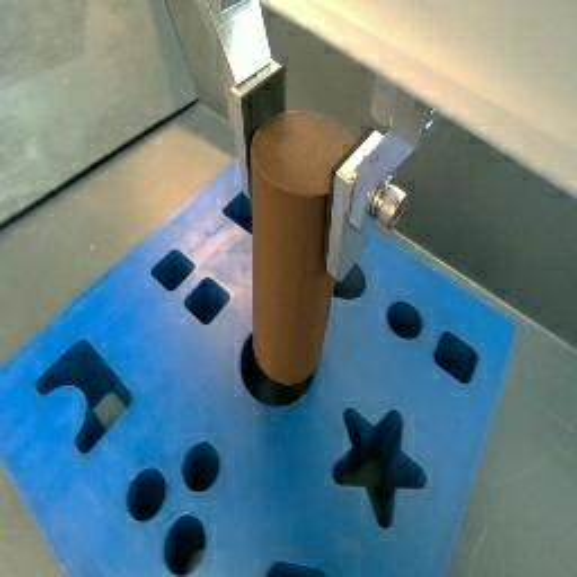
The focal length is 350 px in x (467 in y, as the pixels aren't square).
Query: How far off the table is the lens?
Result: It's 21.9 cm up.
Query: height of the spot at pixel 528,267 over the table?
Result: It's 2.7 cm up.
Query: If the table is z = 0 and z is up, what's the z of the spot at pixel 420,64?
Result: Its height is 18.6 cm.
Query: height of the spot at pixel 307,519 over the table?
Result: Its height is 4.8 cm.
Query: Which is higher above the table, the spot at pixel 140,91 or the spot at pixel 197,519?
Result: It's the spot at pixel 197,519.
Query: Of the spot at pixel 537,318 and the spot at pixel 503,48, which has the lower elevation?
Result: It's the spot at pixel 537,318.
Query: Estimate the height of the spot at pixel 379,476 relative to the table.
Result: Its height is 0.0 cm.
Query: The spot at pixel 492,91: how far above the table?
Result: Its height is 18.7 cm.
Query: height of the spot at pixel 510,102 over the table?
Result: Its height is 18.7 cm.
